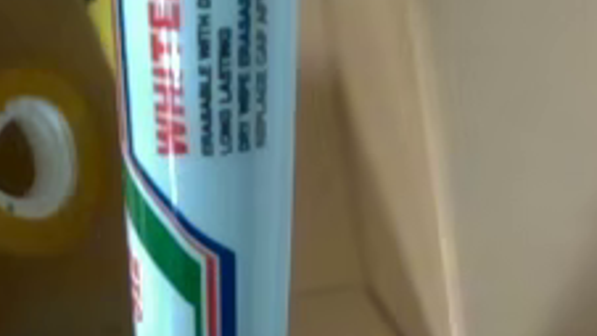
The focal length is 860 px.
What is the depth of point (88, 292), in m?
0.29
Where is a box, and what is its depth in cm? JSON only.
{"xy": [587, 257], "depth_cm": 22.3}
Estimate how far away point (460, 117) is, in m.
0.19
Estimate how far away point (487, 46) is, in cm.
19.9
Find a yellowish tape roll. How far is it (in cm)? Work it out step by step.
Location: (6, 152)
Edges: (9, 72), (9, 252)
Apparent size = 252 - 72 = 180 px
Physical size: about 5.4 cm
Distance = focal length * physical size / apparent size = 860 * 5.4 / 180 = 25.8 cm
